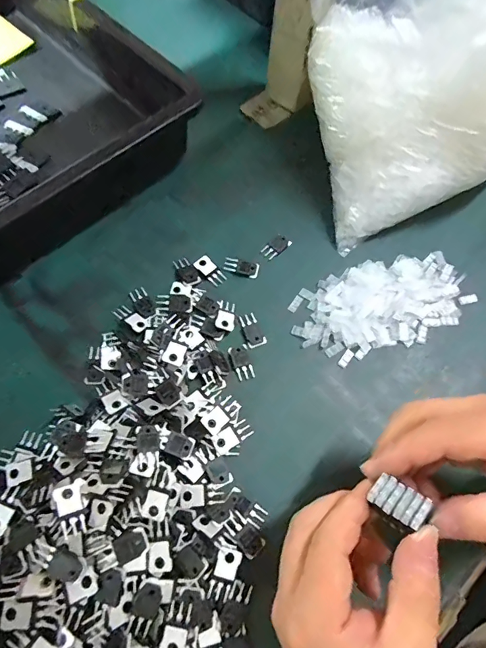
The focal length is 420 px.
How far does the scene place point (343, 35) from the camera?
367mm

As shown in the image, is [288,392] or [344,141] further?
[344,141]

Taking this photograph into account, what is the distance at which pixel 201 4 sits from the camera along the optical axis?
1.899 ft

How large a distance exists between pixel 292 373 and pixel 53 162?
309 mm

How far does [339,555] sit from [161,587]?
0.119 meters

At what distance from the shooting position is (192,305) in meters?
0.365

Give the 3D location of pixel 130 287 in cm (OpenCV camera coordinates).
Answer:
(-10.0, -3.3, 37.5)

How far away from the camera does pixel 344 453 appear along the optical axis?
32.6cm

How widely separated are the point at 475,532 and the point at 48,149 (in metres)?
0.472

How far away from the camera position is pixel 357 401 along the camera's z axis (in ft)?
1.126

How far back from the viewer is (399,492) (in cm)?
22.2

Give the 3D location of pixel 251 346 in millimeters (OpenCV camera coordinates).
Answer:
(7, 19, 354)

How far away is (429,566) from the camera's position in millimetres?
208

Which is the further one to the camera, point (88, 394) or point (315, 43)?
point (315, 43)

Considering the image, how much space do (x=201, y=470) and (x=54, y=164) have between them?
0.322 m

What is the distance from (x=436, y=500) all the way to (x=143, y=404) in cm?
20.1

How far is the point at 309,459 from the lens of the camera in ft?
1.058

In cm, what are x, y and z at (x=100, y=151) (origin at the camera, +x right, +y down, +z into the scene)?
(-13.8, -16.7, 40.7)

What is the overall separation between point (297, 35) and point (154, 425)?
0.391 m

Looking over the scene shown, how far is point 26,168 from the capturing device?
41.3 centimetres

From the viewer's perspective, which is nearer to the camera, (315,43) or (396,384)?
(396,384)
